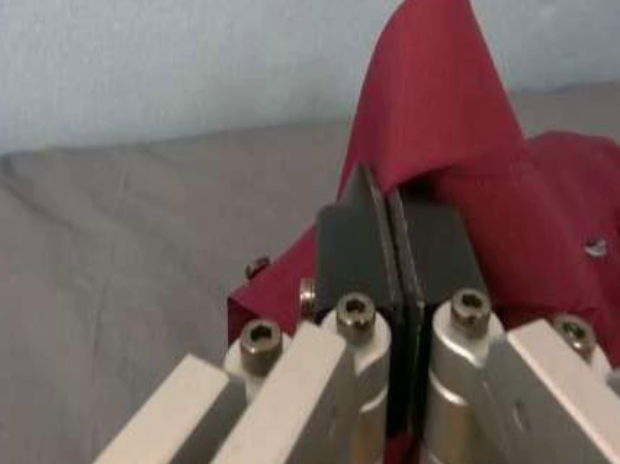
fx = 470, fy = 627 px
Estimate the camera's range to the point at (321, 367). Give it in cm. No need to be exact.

8 cm.

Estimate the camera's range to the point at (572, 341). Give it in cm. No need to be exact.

9 cm.

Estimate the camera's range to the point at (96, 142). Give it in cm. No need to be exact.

44 cm.

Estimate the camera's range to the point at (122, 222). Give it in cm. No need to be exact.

37 cm.

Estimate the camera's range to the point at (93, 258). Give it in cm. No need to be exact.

35 cm.

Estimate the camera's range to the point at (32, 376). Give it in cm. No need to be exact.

30 cm.

